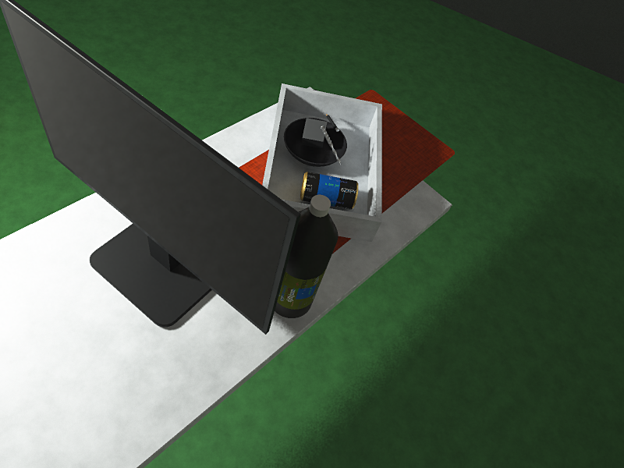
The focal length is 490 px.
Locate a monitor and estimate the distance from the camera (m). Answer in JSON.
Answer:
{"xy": [156, 188], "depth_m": 0.732}

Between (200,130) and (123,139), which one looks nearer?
(123,139)

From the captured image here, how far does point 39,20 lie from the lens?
0.654 m

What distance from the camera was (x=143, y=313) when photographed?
0.902 m

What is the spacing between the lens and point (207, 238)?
0.727 meters

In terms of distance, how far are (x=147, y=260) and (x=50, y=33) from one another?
0.444 m

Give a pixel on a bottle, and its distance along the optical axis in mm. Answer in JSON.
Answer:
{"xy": [307, 259], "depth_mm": 775}

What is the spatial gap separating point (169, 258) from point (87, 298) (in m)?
0.165

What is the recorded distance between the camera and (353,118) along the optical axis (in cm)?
128.2

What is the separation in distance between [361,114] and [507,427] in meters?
1.377

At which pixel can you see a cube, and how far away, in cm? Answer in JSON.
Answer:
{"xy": [313, 133], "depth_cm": 116.7}

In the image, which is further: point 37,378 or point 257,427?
point 257,427

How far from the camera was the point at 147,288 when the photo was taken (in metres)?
0.924

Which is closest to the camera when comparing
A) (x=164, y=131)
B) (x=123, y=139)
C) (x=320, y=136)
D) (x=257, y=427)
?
(x=164, y=131)

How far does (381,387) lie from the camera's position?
1891 mm

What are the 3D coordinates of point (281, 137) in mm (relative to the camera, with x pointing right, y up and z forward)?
(-75, 240, 1222)

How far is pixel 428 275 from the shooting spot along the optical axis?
7.310ft

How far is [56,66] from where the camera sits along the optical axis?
0.693m

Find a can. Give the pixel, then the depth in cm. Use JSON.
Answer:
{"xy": [330, 188], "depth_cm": 107.5}

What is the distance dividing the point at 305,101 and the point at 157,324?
0.672 meters

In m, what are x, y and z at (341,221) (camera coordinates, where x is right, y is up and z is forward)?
(0.062, 0.026, 1.043)
